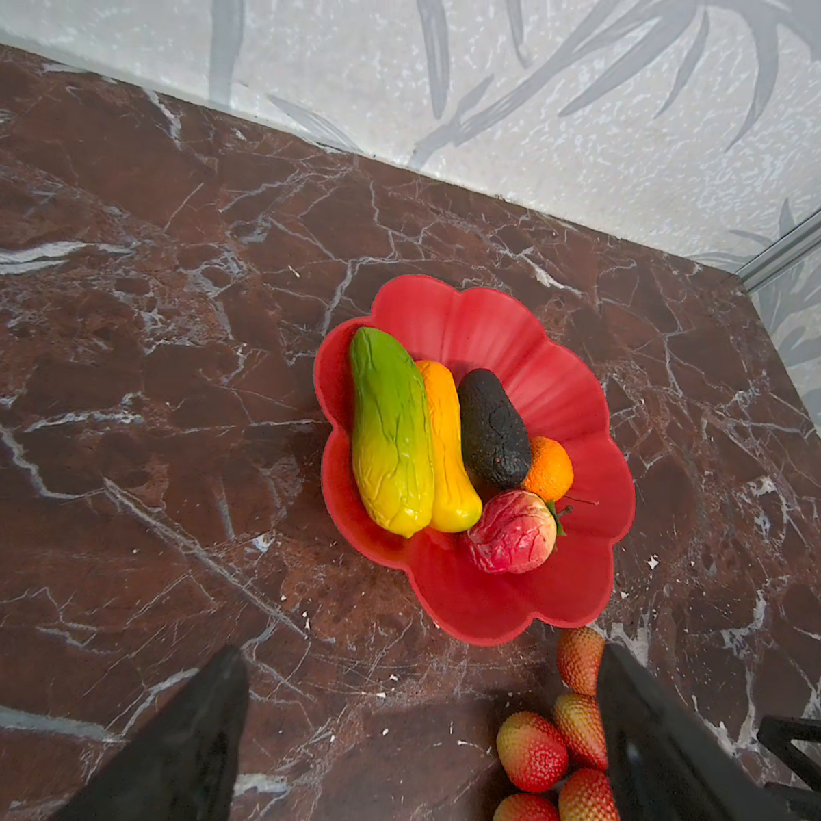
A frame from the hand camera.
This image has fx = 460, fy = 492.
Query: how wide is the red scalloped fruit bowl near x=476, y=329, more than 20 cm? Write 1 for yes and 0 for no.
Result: 1
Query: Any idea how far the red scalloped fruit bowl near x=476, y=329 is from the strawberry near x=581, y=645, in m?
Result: It's about 0.232 m.
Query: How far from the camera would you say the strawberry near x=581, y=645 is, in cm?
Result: I'd say 29.6 cm.
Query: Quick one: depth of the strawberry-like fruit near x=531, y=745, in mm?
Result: 271 mm.
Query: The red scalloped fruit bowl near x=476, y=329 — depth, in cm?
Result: Approximately 39.0 cm.
